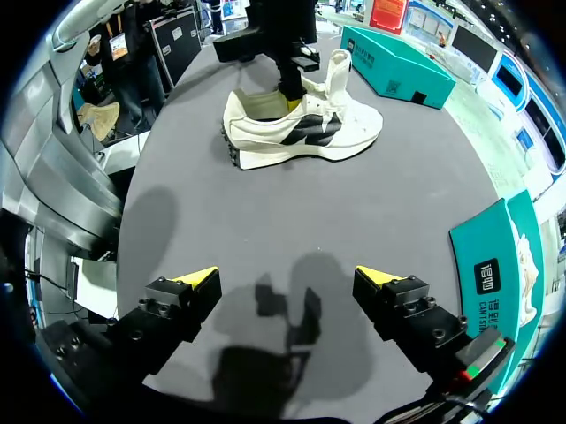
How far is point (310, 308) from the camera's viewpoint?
0.212 m

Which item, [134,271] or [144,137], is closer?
[134,271]

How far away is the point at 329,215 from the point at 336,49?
79.7cm

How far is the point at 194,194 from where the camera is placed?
0.923ft

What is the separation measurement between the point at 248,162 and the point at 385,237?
0.243 metres

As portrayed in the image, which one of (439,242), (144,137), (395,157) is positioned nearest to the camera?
(439,242)

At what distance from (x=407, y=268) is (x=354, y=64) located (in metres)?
0.646

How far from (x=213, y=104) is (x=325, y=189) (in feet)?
1.112

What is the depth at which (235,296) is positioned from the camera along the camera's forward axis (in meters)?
0.218

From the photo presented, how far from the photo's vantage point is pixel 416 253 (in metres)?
0.240

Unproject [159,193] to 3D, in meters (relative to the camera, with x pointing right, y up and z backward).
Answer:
(-0.229, 0.017, -0.282)

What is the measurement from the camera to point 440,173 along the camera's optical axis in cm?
31.1

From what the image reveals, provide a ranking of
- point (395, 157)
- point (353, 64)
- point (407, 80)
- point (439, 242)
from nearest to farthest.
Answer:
point (439, 242) < point (395, 157) < point (407, 80) < point (353, 64)

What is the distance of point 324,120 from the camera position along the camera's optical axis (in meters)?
0.256

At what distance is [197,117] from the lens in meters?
0.370

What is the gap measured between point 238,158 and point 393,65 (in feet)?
1.499

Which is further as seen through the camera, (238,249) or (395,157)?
(395,157)

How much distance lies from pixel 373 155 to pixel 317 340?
32.2 cm

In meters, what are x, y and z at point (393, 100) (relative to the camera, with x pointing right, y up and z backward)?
(0.312, 0.301, -0.422)

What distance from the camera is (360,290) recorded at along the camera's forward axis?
0.330 feet

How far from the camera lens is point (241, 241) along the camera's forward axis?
0.251 m

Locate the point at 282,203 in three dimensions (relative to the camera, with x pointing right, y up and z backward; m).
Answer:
(-0.007, 0.000, -0.277)
